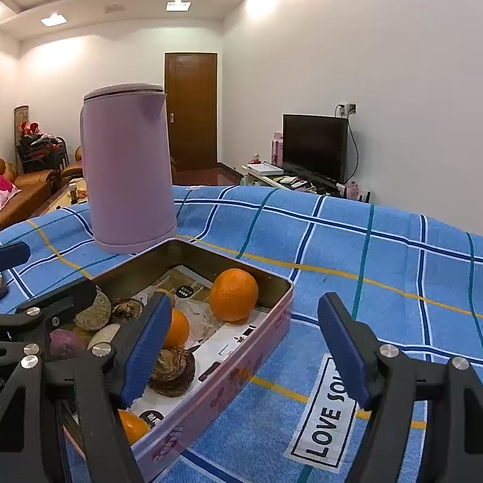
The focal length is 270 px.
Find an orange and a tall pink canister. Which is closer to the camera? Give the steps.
Orange: at (234, 293), depth ≈ 21.5 cm
Tall pink canister: at (123, 127), depth ≈ 29.0 cm
Comparison: 21.5 < 29.0
Closer to the camera: orange
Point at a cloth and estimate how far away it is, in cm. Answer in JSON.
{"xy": [439, 291], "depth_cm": 24.6}
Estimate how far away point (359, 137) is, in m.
1.587
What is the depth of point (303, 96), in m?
2.075
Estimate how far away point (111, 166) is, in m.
0.305
